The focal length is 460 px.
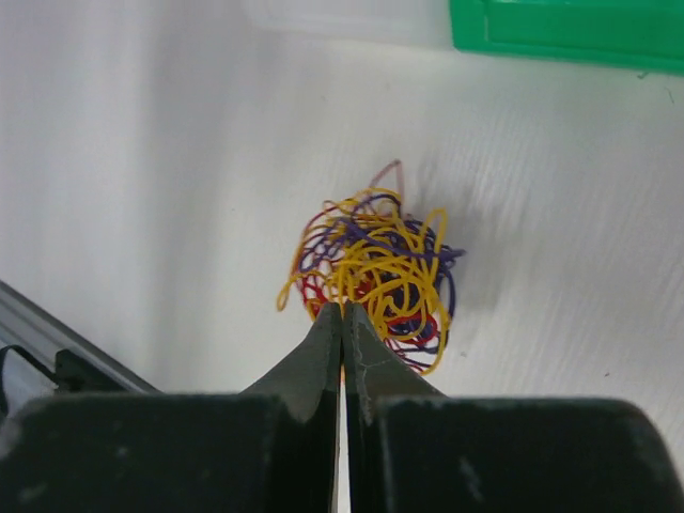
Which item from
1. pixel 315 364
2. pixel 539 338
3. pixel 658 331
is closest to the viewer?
pixel 315 364

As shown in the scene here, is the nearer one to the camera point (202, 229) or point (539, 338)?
point (539, 338)

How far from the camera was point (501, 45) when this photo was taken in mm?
194

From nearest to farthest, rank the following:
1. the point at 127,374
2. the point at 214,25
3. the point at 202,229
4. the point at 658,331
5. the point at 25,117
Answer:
the point at 658,331 → the point at 214,25 → the point at 202,229 → the point at 127,374 → the point at 25,117

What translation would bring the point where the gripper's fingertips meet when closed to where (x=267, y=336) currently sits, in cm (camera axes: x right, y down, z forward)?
(-5.3, 3.9, 18.0)

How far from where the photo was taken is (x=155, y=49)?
0.348 metres

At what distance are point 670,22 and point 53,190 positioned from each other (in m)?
0.489

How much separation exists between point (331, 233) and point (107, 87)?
0.871ft

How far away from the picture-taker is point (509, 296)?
0.238 metres

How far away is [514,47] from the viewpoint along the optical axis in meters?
0.192

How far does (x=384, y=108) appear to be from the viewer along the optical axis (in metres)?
0.260

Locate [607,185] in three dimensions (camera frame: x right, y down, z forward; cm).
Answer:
(12.1, -3.2, 20.8)

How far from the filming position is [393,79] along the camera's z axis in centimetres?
25.5

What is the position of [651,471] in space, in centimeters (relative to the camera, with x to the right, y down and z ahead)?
(2.1, 1.5, 3.1)

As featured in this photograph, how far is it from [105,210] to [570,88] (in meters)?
0.374

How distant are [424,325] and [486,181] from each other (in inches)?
3.17

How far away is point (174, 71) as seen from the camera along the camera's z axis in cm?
34.1

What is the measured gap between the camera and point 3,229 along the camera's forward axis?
1.680 ft

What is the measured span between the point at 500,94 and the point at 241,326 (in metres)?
0.232

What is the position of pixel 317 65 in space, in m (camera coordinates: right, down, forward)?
(-0.014, -0.115, 0.278)

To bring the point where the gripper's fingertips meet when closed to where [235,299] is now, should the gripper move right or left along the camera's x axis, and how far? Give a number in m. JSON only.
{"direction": "left", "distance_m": 0.078}

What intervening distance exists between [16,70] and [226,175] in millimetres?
294

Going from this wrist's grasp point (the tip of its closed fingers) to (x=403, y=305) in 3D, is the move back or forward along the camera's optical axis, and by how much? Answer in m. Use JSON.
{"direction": "forward", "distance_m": 0.069}

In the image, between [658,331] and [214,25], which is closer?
[658,331]

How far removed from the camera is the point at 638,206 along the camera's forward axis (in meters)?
0.203

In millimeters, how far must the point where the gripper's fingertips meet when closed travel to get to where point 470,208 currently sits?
122

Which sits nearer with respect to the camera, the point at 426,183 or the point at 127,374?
the point at 426,183
